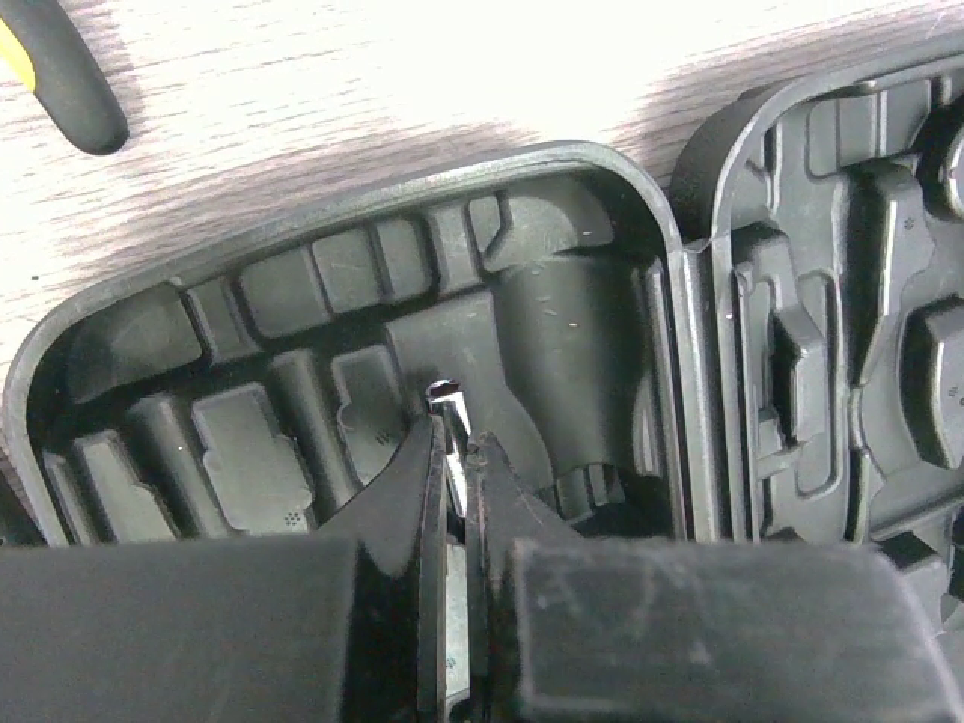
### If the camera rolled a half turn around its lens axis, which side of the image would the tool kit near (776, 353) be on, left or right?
left

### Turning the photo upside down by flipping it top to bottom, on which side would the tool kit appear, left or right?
right

